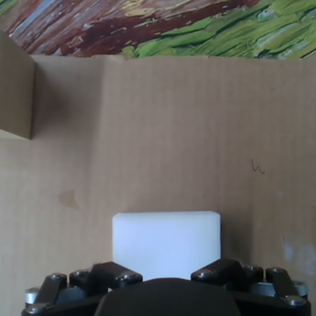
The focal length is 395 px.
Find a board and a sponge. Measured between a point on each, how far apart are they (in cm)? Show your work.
Board: at (242, 132), depth ≈ 28.7 cm
Sponge: at (166, 241), depth ≈ 24.7 cm
Difference across the image ≈ 8.9 cm
Depth difference = 28.7 - 24.7 = 4.0 cm
Distance = √(difference across the image² + depth difference²) = √(8.9² + 4.0²) = 9.8 cm
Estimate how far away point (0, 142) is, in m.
0.286
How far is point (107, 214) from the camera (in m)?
0.282
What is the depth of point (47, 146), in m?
0.286
